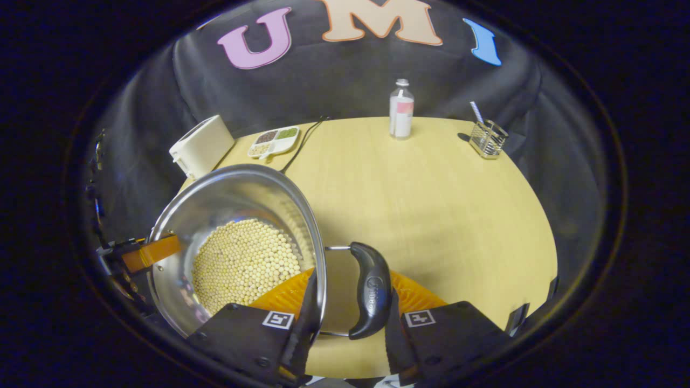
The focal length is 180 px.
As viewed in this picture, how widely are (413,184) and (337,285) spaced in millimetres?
266

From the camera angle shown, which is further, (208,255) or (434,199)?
(434,199)

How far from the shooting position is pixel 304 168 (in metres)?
0.407

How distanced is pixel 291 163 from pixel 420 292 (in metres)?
0.422

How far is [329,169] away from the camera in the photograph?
1.303 ft

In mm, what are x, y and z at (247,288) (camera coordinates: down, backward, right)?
(125, -162, -121)

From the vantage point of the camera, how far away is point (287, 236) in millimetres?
204

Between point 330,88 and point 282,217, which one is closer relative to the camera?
point 282,217

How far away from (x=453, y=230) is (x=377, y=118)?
0.483 meters

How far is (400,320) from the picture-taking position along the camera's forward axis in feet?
0.207

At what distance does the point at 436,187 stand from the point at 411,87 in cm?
43.0

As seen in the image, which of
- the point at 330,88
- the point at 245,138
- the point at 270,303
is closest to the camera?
the point at 270,303

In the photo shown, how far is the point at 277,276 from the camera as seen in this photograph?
173mm

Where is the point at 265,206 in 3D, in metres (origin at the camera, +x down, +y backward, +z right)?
(0.011, -0.205, -0.102)

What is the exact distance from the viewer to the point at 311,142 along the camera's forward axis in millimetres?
479

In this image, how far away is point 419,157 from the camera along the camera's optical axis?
0.400m

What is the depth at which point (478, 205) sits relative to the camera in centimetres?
29.4

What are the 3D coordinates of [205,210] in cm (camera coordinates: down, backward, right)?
(2.1, -20.1, -21.6)

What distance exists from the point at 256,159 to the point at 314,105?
30.2cm

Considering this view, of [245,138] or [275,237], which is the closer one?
[275,237]

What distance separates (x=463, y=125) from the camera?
1.671 ft

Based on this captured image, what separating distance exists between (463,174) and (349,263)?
0.352 meters

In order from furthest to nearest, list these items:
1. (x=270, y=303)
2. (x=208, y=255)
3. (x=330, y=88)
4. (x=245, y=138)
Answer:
(x=245, y=138) → (x=330, y=88) → (x=208, y=255) → (x=270, y=303)
